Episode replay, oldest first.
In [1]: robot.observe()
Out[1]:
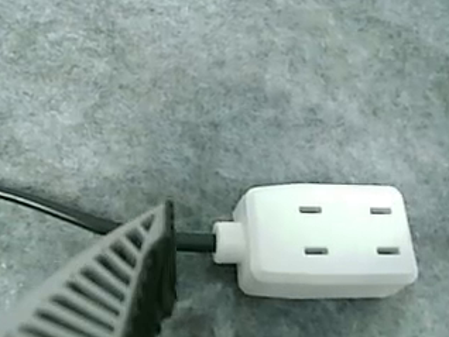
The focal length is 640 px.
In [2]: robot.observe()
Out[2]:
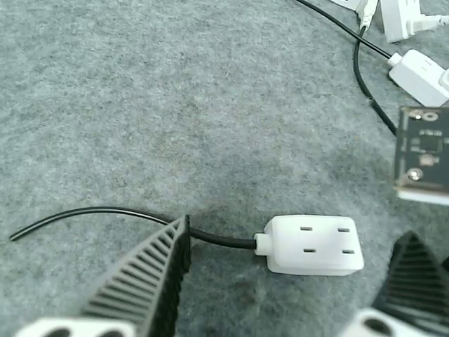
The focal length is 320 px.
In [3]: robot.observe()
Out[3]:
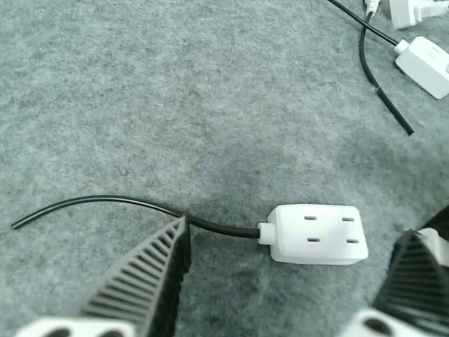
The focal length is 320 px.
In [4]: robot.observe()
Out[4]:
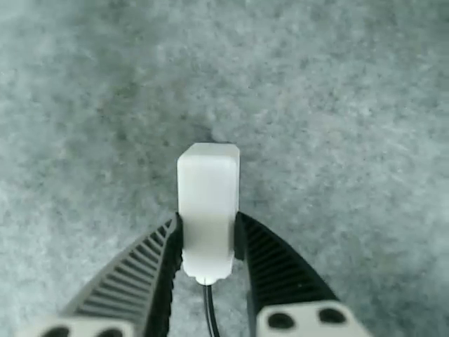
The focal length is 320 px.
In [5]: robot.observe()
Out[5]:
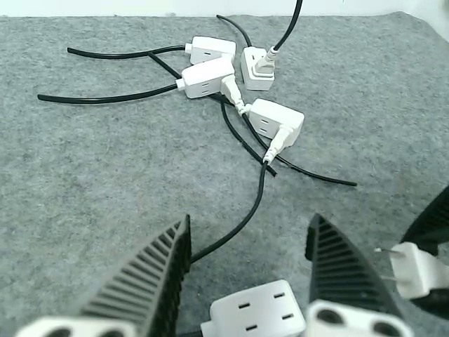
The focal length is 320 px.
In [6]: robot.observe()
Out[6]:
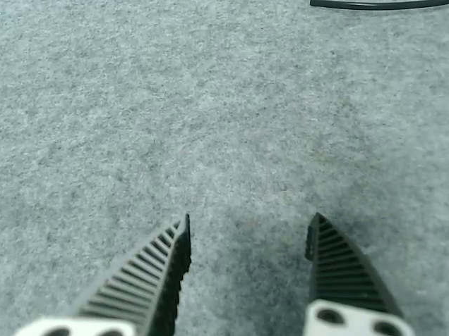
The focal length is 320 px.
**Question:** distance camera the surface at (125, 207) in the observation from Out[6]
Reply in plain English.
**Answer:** Maybe 0.195 m.

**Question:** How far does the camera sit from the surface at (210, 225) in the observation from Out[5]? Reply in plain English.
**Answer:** About 0.232 m from the camera.

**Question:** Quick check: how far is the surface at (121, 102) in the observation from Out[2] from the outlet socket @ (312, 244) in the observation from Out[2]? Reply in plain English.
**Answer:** Somewhere around 0.150 m.

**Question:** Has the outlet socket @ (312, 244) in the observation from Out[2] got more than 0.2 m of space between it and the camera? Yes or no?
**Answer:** No

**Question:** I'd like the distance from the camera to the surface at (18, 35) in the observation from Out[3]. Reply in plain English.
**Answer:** I'd say 0.214 m.

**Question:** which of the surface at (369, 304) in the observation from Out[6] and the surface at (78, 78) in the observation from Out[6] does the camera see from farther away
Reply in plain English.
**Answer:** The surface at (78, 78) in the observation from Out[6], it's more distant.

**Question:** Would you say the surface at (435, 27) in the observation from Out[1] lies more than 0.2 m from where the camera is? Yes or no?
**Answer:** Yes

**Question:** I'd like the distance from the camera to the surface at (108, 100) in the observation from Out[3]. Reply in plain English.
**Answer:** About 0.203 m.

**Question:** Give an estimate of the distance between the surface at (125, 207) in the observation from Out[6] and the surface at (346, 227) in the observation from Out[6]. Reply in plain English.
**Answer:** Close to 0.129 m.

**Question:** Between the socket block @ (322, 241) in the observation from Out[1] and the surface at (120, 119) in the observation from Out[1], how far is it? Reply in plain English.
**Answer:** Roughly 0.073 m in a straight line.

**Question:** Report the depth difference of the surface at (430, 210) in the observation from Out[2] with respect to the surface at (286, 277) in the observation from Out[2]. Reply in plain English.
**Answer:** The surface at (430, 210) in the observation from Out[2] sits 0.041 m further back.

